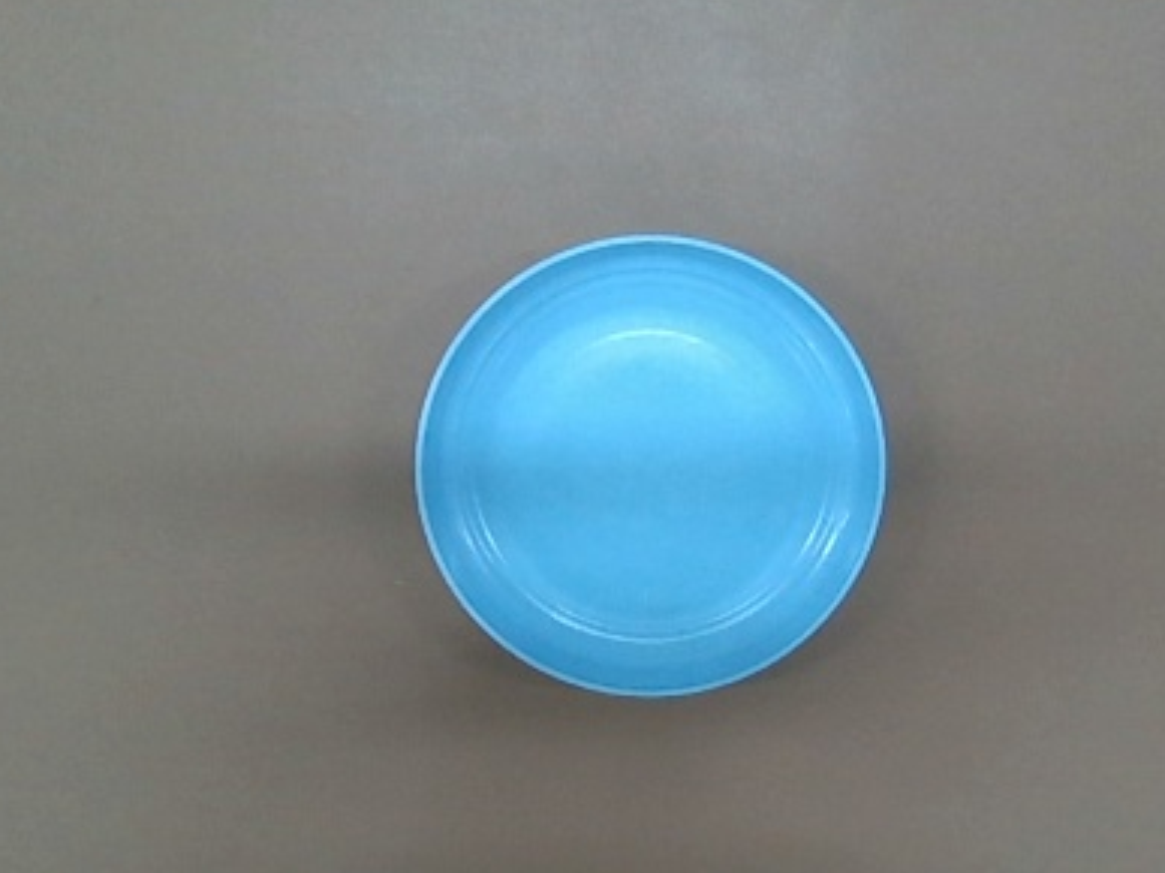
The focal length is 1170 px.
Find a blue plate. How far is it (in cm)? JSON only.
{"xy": [651, 438], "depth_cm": 50.8}
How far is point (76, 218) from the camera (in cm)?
48.7
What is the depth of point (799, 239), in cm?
49.5
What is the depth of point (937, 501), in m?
0.522
